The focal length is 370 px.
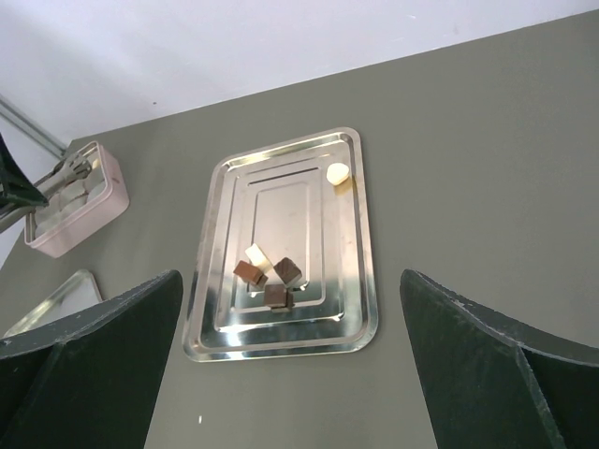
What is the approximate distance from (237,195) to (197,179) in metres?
0.106

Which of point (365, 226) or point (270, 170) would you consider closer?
point (365, 226)

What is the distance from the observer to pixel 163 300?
5.00 inches

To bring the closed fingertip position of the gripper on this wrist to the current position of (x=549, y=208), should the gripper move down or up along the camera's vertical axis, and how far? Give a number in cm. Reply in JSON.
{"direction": "up", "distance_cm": 4.2}

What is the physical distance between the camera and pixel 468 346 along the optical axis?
0.091m

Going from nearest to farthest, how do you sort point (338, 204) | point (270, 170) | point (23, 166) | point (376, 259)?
point (376, 259)
point (338, 204)
point (270, 170)
point (23, 166)

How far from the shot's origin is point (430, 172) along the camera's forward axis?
0.493 meters

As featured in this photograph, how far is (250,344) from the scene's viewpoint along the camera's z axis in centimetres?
45.6

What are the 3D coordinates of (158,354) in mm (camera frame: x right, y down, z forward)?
(-47, 43, 123)

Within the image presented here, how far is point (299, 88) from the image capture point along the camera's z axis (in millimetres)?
690

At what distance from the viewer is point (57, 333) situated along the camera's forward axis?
8.2 cm

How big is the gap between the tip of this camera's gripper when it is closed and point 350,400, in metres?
0.290

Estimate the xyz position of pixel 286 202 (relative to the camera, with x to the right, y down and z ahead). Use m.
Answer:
(-0.019, -0.038, 0.556)

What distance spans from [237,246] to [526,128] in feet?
1.397

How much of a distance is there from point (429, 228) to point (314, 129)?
269mm

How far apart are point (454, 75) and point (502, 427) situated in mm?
601

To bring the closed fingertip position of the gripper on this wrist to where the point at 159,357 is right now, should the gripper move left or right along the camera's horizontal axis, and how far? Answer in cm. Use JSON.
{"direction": "left", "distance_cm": 4.4}

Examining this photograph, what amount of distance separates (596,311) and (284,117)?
524 mm

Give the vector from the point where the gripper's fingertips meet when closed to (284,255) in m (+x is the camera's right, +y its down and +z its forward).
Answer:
(-0.016, 0.019, 0.359)

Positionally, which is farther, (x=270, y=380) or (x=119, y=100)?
(x=119, y=100)

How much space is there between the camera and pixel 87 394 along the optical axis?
0.268 ft

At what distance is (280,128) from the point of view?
648 mm

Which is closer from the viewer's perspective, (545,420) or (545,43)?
(545,420)

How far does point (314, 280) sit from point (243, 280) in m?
0.100

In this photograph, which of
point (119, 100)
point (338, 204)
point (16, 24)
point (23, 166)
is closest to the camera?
point (338, 204)

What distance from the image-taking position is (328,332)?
429 mm

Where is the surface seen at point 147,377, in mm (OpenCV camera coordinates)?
(-48, 47, 114)
